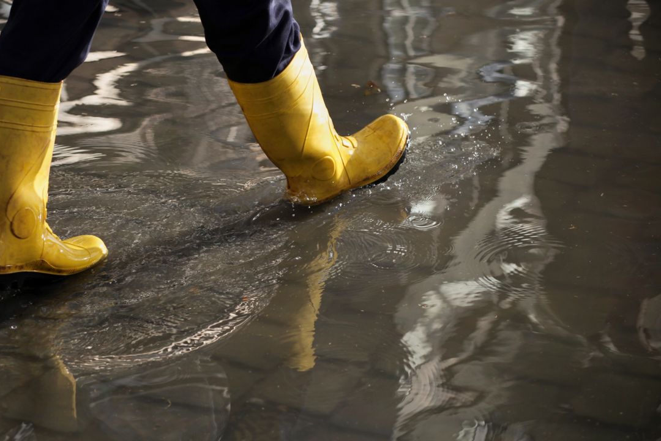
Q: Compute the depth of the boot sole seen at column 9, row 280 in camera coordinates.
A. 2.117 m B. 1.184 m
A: A
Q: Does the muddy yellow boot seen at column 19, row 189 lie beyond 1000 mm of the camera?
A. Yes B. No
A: A
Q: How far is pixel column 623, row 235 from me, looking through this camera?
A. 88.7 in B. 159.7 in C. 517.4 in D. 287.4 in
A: A
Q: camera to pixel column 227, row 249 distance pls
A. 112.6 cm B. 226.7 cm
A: B
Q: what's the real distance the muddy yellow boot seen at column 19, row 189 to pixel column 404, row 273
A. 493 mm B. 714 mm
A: B
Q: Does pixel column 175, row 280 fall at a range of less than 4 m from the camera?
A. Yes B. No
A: A
